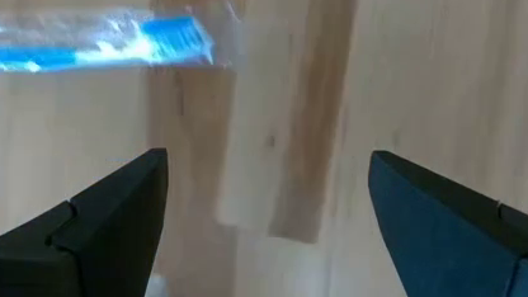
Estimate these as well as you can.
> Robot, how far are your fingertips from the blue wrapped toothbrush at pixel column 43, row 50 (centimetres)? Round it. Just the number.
14
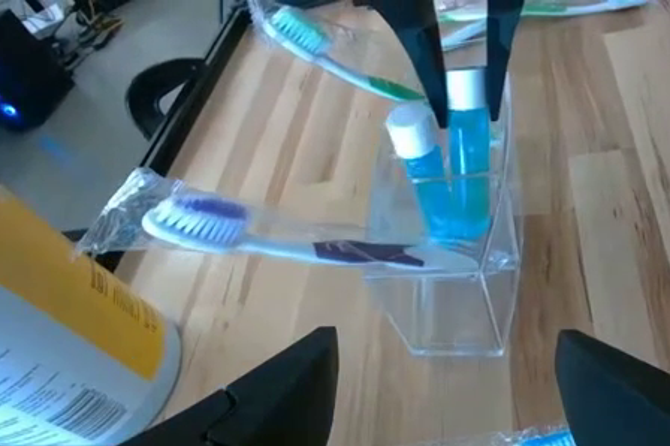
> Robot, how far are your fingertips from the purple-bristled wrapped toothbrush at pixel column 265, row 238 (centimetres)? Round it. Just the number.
11
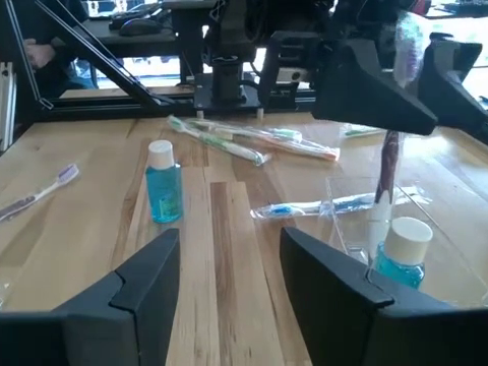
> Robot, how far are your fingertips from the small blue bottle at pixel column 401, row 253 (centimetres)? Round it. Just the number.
14
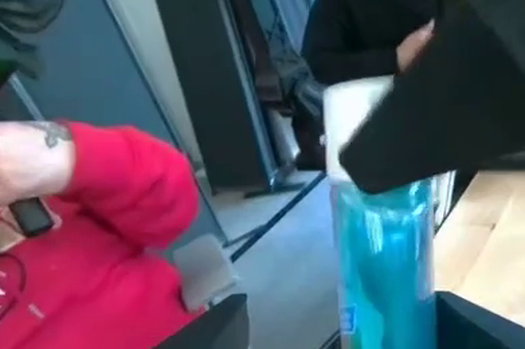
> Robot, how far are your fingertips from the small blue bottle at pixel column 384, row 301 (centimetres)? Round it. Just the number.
3
